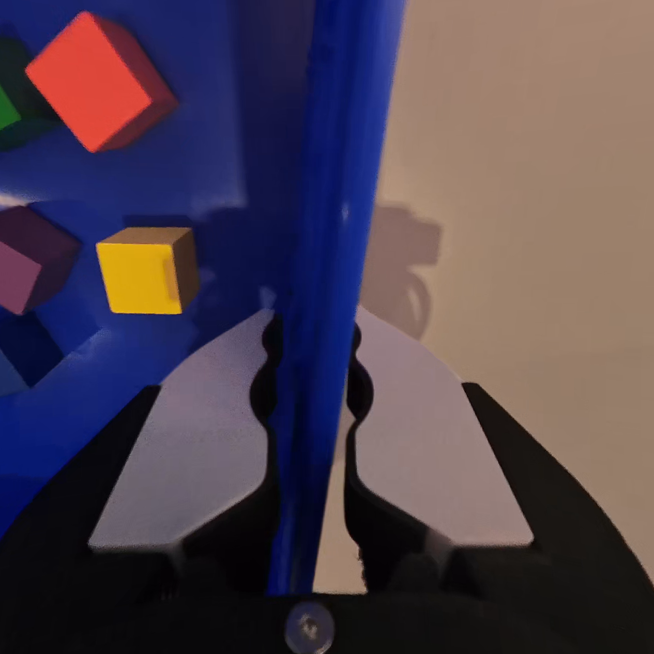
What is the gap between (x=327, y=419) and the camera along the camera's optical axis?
0.09 metres

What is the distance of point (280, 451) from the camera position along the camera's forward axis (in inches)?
5.95

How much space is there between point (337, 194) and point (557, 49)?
0.371 feet

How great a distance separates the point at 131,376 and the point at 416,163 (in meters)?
0.15

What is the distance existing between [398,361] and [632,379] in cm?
14.7

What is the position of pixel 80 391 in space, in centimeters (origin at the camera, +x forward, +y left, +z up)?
(18.9, 11.5, -3.1)

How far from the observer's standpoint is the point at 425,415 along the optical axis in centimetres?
8.8

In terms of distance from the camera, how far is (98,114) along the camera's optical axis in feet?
0.39

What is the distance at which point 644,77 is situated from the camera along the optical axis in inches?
5.54

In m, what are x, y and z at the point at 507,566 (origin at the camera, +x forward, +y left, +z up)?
(0.060, -0.026, -0.035)

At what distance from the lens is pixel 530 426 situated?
202 millimetres

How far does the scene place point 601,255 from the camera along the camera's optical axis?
16.6cm

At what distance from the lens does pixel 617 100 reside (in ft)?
0.47

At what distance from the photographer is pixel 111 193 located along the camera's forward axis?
15.3 cm

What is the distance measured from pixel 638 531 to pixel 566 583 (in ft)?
0.78

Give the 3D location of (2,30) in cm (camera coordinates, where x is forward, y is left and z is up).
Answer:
(13.2, 10.3, 9.4)
